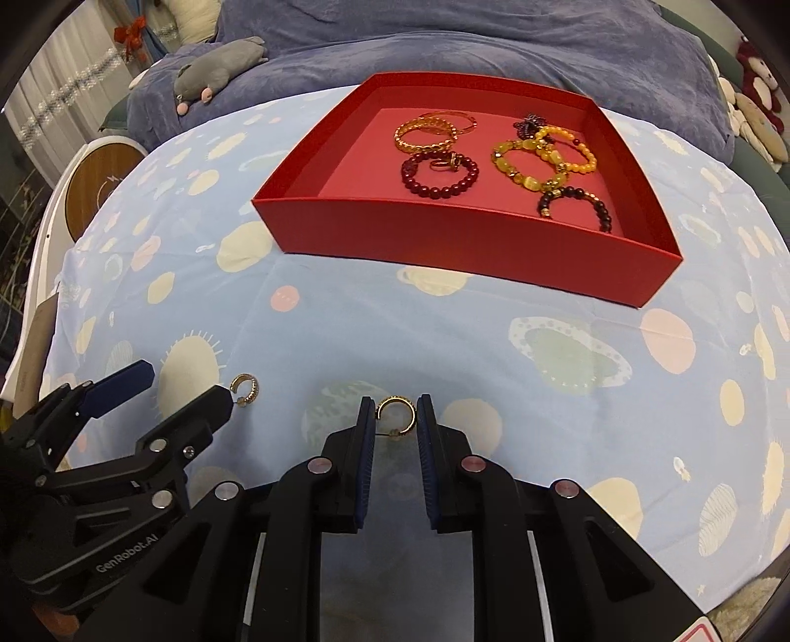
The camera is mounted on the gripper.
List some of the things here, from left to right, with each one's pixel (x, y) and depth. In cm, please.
- red box: [340, 191], 21.9 cm
- gold bracelet: [436, 123], 24.7 cm
- dark red bead bracelet: [451, 160], 21.6 cm
- gold bracelet: [531, 183], 19.4 cm
- gold bracelet: [546, 151], 21.0 cm
- black bead bracelet: [605, 219], 17.4 cm

